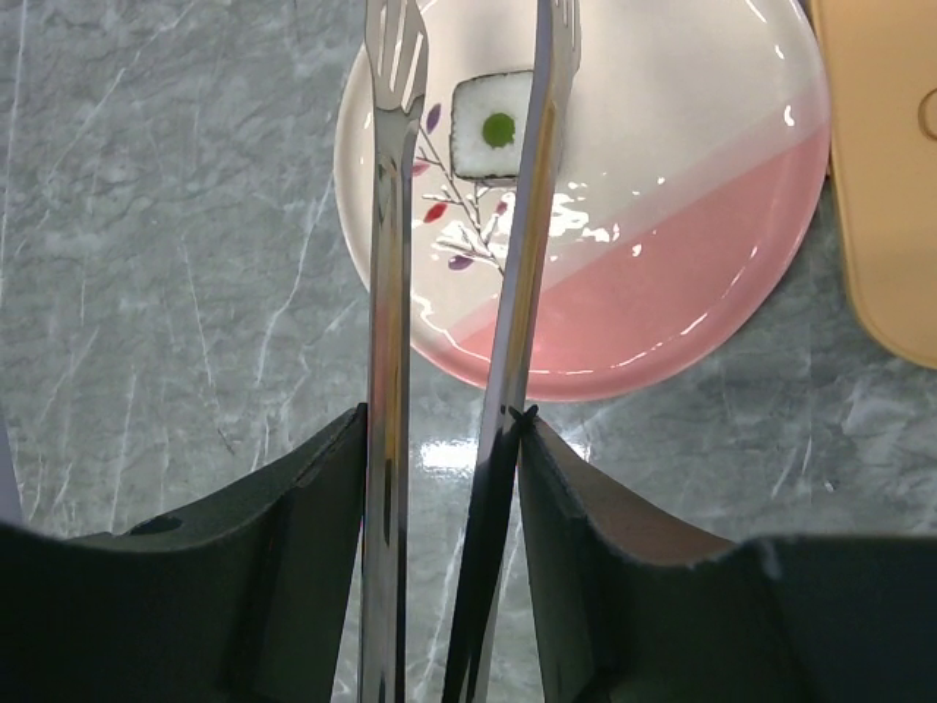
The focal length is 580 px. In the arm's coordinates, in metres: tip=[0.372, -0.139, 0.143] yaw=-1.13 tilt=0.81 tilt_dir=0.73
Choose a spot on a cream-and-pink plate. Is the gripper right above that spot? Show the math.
Cream-and-pink plate: at (694, 167)
Where the gripper would land: (532, 365)
Error right in the picture ≈ 0.066 m
Error up in the picture ≈ 0.085 m
Picture right, in the arm's axes = (cos(yaw), sin(yaw)) = (cos(-1.13), sin(-1.13)) = (0.427, -0.904)
Picture up, in the arm's axes = (-sin(yaw), cos(yaw)) = (0.904, 0.427)
Move = error right * picture right + error up * picture up = 0.066 * (0.427, -0.904) + 0.085 * (0.904, 0.427) = (0.105, -0.023) m
New position = tip + move = (0.372, -0.139) + (0.105, -0.023) = (0.477, -0.162) m
Distance to move = sqrt(0.105^2 + (-0.023)^2) = 0.107 m
Lined up (within 0.02 m)? 0.107 >= 0.02, so no
